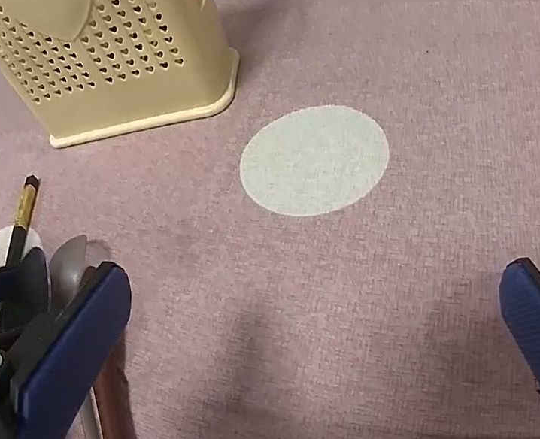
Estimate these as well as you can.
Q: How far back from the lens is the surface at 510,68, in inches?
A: ~8.3 inches
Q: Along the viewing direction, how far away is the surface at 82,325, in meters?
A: ~0.092 meters
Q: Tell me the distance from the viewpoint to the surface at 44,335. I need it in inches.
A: ~3.4 inches
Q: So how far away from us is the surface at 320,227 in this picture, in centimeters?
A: ~19.2 centimeters
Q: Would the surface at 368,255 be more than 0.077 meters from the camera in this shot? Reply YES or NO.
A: YES
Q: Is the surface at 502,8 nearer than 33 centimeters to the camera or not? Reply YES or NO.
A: YES
